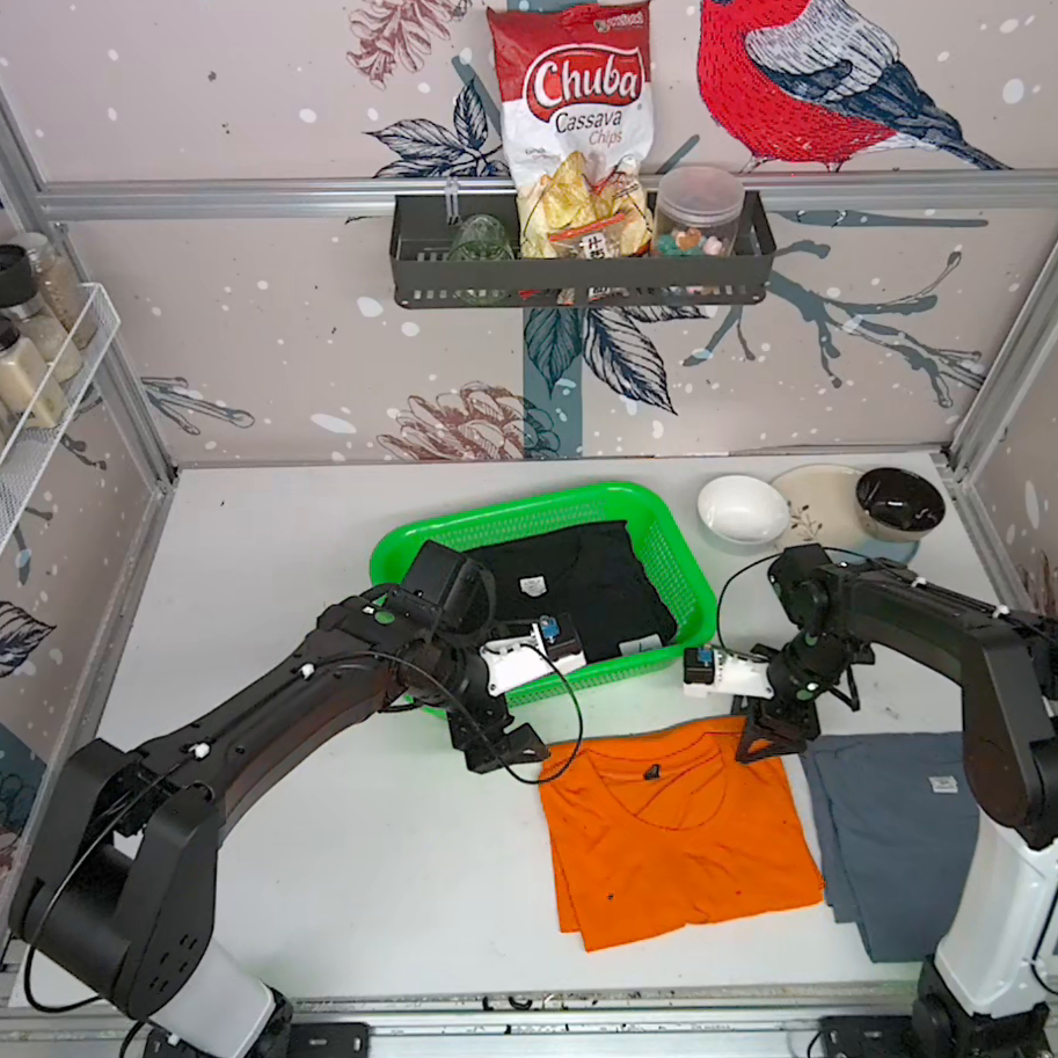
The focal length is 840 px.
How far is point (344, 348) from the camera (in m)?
1.149
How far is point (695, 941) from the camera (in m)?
0.814
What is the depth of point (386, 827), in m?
0.894
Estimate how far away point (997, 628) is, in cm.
56.0
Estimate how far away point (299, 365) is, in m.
1.170
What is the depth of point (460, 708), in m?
0.744
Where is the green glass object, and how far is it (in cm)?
(482, 234), 91.6 cm
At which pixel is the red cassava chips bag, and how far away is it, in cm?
(583, 189), 84.1 cm
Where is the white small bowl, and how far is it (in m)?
(743, 509), 1.130 m
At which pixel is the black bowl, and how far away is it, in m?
(895, 504), 1.130 m
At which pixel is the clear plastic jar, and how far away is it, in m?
(700, 203), 0.839 m
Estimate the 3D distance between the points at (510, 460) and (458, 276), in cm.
43.3
